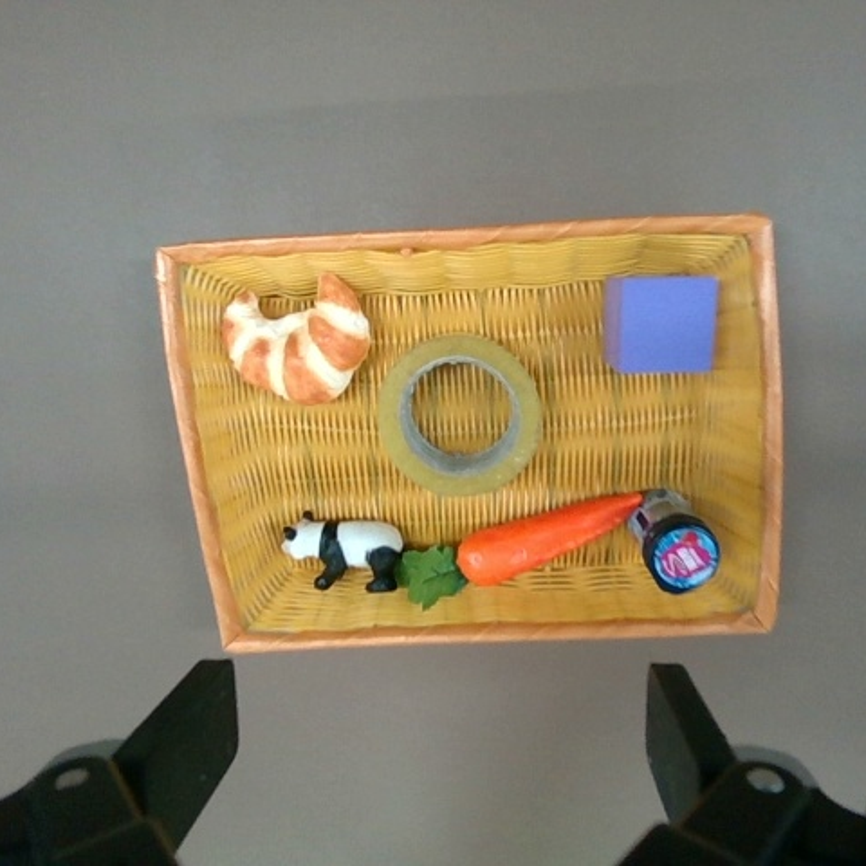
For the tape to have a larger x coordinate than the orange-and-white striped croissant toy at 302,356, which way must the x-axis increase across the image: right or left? right
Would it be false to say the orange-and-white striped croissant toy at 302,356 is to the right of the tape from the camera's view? yes
